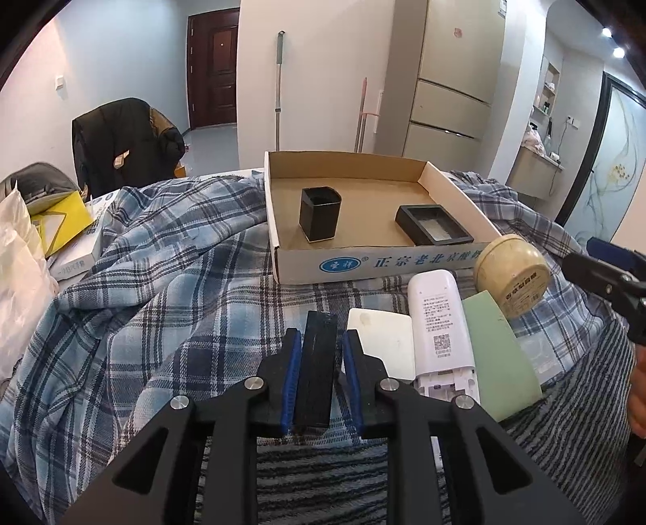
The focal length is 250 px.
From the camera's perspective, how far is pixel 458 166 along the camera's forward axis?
1.267 meters

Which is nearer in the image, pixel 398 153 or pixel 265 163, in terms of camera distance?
pixel 265 163

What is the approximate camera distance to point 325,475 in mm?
92

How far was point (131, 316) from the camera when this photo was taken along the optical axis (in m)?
0.147

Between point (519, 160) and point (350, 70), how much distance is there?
140.1 centimetres

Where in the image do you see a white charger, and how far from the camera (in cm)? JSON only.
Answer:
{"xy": [382, 341], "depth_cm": 14.7}

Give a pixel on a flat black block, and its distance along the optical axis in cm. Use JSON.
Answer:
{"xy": [317, 363], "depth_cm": 11.9}

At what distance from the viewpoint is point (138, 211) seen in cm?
23.9

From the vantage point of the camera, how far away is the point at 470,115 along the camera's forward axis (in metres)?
1.010

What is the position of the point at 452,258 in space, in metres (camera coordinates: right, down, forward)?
(0.120, -0.013, 0.207)

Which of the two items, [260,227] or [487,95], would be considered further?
[487,95]

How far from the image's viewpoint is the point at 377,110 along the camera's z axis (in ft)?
4.524

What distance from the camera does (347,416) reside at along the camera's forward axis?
0.431 ft

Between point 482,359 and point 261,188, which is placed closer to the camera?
point 482,359

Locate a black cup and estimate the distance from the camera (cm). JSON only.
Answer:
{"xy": [319, 220], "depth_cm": 21.3}

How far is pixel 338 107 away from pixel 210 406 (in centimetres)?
169.3

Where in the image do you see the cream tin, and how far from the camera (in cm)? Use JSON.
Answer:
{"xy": [513, 275], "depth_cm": 15.2}

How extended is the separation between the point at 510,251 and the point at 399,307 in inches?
4.22

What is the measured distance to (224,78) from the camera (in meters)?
2.774

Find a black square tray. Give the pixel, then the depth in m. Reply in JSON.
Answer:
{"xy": [433, 224], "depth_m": 0.271}

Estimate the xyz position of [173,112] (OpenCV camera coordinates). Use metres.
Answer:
(-2.147, -2.302, 2.536)

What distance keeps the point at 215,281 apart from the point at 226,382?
0.275ft

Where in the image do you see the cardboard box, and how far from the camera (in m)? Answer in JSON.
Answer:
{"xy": [363, 265], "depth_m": 0.188}
